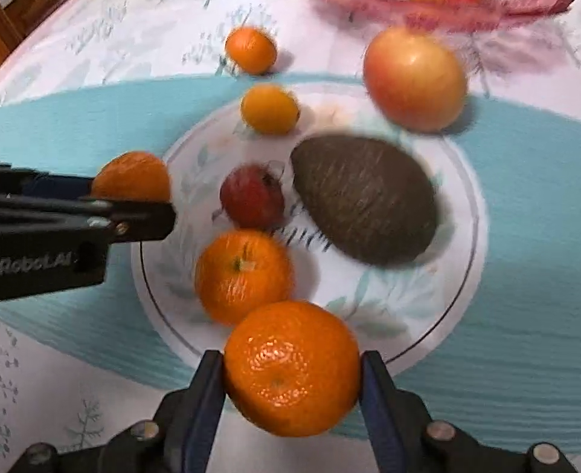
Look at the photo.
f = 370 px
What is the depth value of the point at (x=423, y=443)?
Around 68 mm.

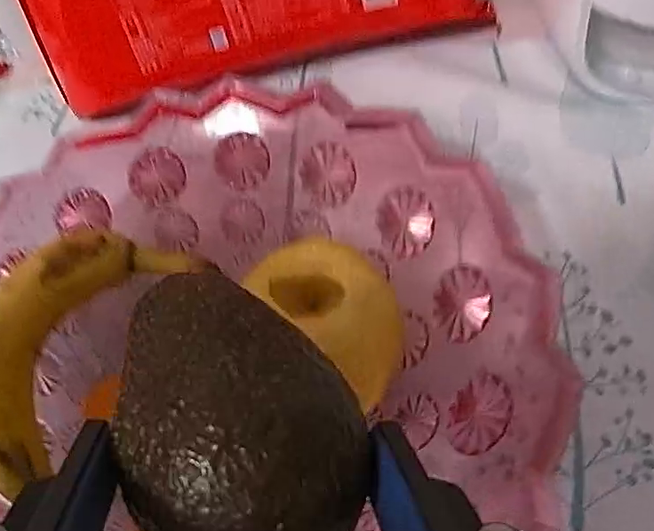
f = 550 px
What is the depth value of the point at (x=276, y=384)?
Around 99 mm.

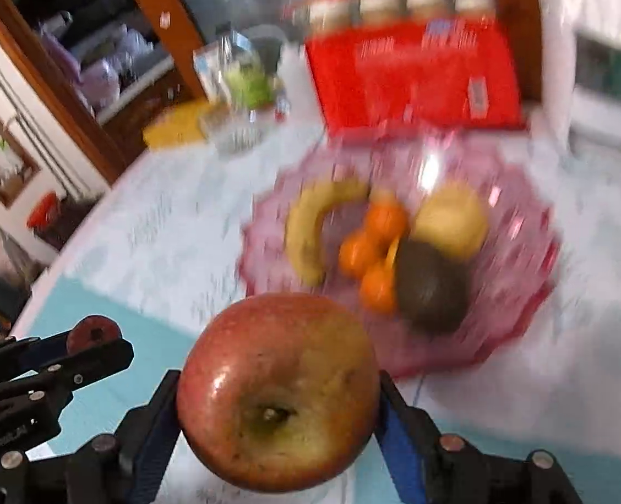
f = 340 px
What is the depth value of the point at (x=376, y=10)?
Around 354 mm.

